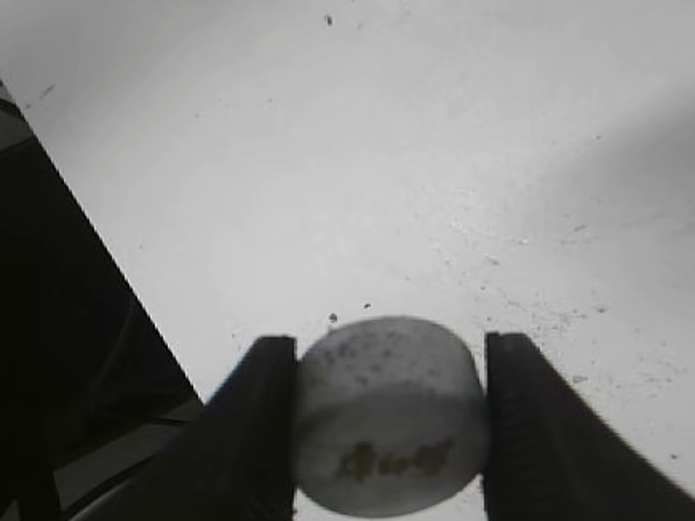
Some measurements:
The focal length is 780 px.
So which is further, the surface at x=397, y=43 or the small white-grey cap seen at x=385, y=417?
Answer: The surface at x=397, y=43
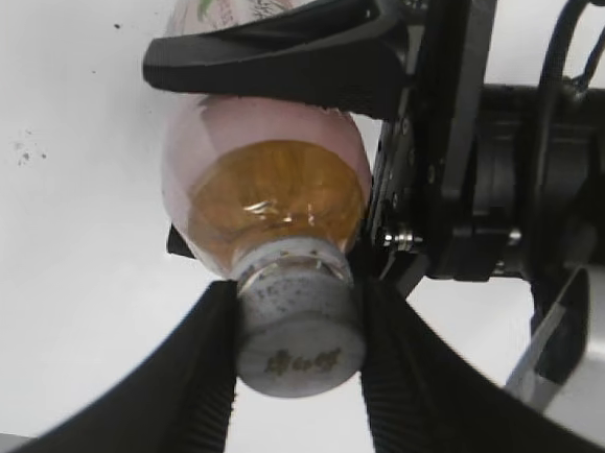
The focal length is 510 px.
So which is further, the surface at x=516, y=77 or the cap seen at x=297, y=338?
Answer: The surface at x=516, y=77
